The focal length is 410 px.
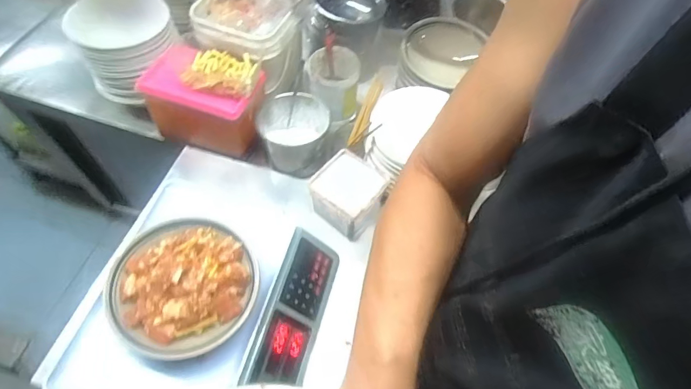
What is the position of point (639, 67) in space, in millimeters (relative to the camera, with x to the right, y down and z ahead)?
(139, -60, 193)

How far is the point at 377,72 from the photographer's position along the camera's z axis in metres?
1.058

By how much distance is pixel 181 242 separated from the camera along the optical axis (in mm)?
574

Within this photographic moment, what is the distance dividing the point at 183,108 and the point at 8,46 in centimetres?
55.9

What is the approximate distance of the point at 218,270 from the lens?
55.5 cm

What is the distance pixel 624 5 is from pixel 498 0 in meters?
1.006

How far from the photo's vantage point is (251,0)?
0.923 metres

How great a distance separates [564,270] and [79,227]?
1602mm

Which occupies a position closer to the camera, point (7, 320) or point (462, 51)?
point (462, 51)

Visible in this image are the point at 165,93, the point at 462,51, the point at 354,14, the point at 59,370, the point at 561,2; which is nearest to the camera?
the point at 561,2

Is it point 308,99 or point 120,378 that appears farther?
point 308,99

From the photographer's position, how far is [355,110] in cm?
98.2

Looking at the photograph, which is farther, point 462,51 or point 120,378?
point 462,51

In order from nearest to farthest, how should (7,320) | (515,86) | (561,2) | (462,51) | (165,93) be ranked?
(561,2)
(515,86)
(165,93)
(462,51)
(7,320)

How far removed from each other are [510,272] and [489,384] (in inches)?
4.25

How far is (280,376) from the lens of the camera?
2.004ft

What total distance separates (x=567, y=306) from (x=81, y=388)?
55.1 cm

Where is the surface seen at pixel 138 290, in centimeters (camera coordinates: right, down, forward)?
(-26.8, 12.5, 53.0)

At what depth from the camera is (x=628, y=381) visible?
0.753 feet

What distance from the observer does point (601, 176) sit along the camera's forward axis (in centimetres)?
22.0

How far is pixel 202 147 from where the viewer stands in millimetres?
868

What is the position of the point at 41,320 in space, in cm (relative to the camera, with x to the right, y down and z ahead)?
(-100.1, 41.5, 134.6)

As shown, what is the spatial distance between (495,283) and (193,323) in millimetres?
392
